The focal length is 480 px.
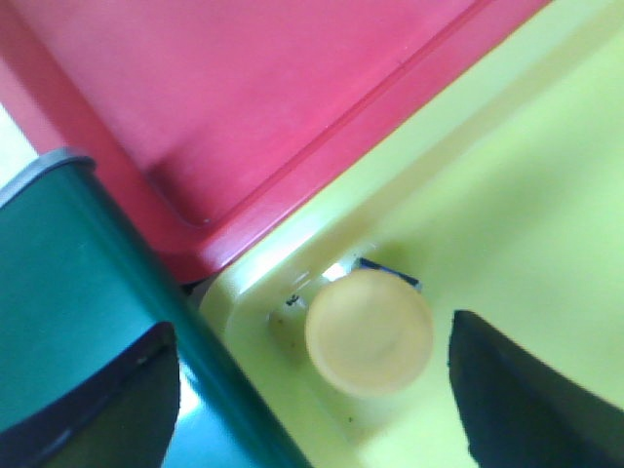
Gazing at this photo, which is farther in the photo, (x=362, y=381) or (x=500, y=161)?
(x=500, y=161)

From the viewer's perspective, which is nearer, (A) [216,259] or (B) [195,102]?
(A) [216,259]

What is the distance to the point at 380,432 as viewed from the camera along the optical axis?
21.3cm

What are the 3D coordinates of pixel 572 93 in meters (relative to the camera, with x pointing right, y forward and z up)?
(0.113, 0.207, 0.055)

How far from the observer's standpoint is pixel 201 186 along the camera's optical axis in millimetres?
228

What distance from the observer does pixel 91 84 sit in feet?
0.780

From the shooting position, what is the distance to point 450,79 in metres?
0.186

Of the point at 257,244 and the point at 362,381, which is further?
the point at 257,244

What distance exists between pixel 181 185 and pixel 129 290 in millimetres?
80

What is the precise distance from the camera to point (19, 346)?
0.162 metres

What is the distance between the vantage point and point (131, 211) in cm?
20.5

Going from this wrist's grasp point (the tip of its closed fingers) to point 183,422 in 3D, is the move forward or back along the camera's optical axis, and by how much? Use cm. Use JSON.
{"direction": "forward", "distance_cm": 3.9}

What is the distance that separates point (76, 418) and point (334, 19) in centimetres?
19.8

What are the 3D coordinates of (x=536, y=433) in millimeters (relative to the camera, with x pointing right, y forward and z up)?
(35, 75, -33)

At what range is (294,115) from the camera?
0.223 meters

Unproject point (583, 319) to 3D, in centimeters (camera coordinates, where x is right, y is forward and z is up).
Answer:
(11.5, 20.3, -4.0)

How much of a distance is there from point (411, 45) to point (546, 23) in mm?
55

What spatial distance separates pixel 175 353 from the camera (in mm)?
109

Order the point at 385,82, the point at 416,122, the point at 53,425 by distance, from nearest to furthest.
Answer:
the point at 53,425, the point at 416,122, the point at 385,82

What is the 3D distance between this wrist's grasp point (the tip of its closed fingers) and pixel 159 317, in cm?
6.7

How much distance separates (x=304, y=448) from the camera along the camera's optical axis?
0.615 ft

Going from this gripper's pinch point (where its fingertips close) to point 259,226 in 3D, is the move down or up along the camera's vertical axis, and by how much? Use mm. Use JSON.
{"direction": "up", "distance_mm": 30}

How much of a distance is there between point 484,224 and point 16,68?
21.8 centimetres

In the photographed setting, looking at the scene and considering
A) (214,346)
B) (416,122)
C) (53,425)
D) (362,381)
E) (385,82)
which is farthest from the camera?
(385,82)

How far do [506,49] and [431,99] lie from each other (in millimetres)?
33

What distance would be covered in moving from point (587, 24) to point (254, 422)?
0.617ft

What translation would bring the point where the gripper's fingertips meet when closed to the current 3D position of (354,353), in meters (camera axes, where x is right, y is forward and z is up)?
(0.010, 0.025, -0.007)
